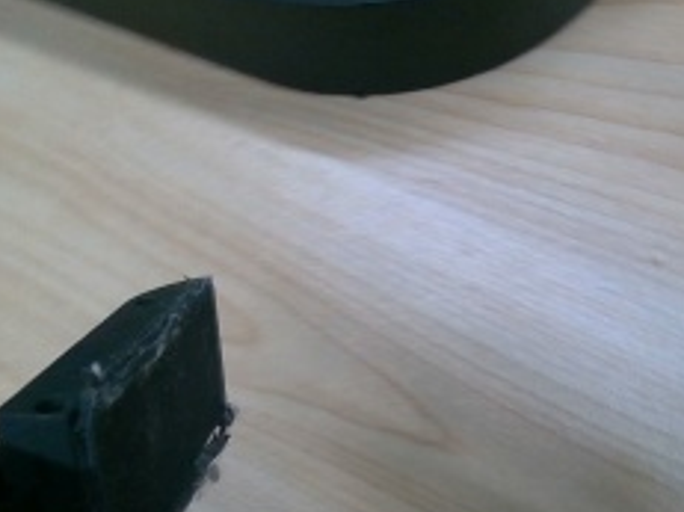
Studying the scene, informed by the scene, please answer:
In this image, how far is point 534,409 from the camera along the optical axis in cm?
12.6

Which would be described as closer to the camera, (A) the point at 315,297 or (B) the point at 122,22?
(A) the point at 315,297

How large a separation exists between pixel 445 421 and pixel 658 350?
4.7 cm

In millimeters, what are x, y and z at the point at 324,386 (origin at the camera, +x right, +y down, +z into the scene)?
(-3, 28, 137)

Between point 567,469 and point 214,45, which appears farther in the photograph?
point 214,45

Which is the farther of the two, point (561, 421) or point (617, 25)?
point (617, 25)

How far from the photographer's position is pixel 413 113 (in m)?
0.16

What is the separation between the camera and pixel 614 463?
0.388ft

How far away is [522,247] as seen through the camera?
0.14 meters

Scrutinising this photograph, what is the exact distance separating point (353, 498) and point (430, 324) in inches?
1.55

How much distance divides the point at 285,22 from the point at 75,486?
0.11 m

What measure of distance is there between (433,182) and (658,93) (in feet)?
0.20

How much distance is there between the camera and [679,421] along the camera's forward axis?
0.12 m

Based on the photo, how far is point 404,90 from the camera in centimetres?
16.5

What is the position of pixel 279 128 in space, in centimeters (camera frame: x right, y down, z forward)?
(-1.5, -3.2, 16.9)

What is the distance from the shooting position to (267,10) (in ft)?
0.49

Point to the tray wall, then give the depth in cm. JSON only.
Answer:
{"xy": [365, 25], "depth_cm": 14.6}

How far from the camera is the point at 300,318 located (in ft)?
0.48
